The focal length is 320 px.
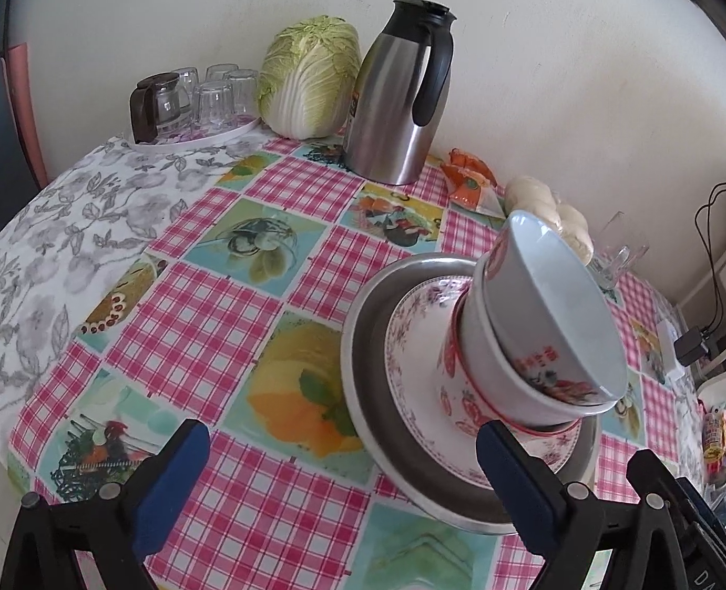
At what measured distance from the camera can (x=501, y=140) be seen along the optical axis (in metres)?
0.525

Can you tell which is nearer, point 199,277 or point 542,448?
point 542,448

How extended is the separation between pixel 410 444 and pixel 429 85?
1.146 ft

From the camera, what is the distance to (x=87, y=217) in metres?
0.302

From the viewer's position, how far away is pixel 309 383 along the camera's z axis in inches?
9.68

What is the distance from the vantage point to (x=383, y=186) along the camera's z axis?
0.449m

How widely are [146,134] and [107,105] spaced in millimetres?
553

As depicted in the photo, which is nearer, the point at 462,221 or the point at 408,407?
the point at 408,407

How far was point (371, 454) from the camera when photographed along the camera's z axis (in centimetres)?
16.2

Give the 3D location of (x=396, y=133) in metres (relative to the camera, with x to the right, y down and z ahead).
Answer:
(0.047, -0.219, 0.398)

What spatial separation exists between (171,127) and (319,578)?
0.649 m

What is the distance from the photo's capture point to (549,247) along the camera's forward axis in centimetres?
18.2

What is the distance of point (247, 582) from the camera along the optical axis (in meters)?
0.138

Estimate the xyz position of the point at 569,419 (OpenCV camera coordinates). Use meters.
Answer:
(0.106, 0.059, 0.130)

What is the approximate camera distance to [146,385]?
0.208m

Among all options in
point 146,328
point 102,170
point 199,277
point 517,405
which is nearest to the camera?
point 517,405

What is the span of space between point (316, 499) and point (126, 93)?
102.3 cm

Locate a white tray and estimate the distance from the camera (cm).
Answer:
(195,138), 44.1 cm
